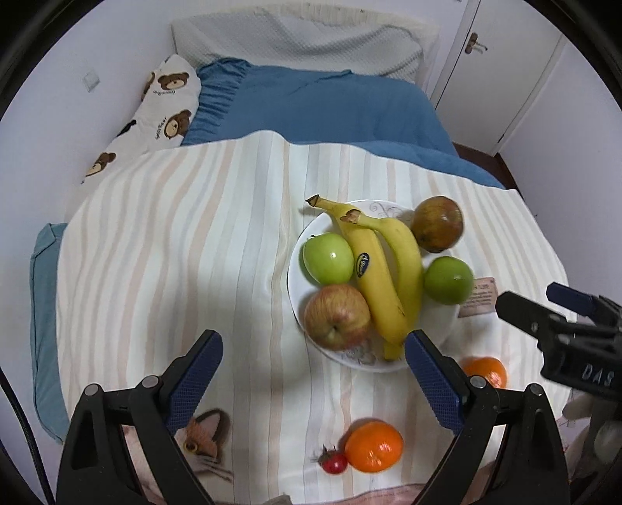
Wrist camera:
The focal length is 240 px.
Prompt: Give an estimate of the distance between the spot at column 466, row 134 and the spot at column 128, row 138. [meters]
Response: Somewhere around 2.28 meters.

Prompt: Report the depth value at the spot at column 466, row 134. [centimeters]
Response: About 148 centimeters from the camera.

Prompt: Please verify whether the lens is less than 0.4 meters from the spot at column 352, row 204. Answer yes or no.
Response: Yes.

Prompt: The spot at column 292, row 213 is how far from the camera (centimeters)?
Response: It's roughly 27 centimeters from the lens.

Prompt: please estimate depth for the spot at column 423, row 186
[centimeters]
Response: Somewhere near 32 centimeters.

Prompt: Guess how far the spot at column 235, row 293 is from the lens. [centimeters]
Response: Close to 22 centimeters.

